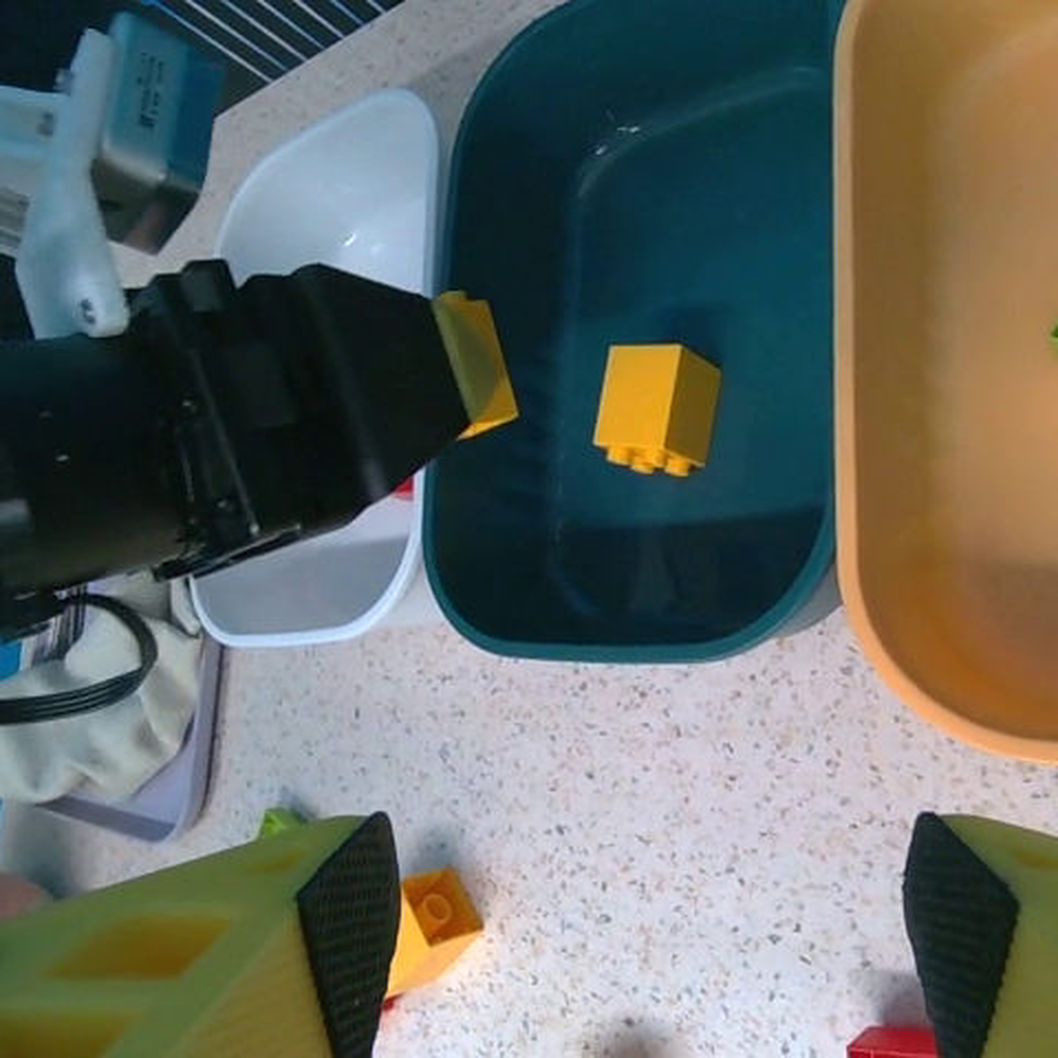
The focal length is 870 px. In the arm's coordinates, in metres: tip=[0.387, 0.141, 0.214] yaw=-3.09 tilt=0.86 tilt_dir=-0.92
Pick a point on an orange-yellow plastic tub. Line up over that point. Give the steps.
Orange-yellow plastic tub: at (988, 662)
Spot straight below the gripper: (1015, 771)
Gap right in the image ~ -0.002 m
Gap up in the image ~ 0.032 m
Image right, in the arm's axes = (cos(yaw), sin(yaw)) = (cos(-3.09), sin(-3.09)) = (-0.999, -0.052)
Image up, in the arm's axes = (-sin(yaw), cos(yaw)) = (0.052, -0.999)
Move = gap right * image right + gap up * image up = -0.002 * (-0.999, -0.052) + 0.032 * (0.052, -0.999) = (0.004, -0.032) m
Goal = tip + move = (0.387, 0.141) + (0.004, -0.032) = (0.391, 0.109) m
Length of the move = sqrt(0.004**2 + (-0.032)**2) = 0.032 m
Lined up already (within 0.02 m)? 0.032 >= 0.02, so no
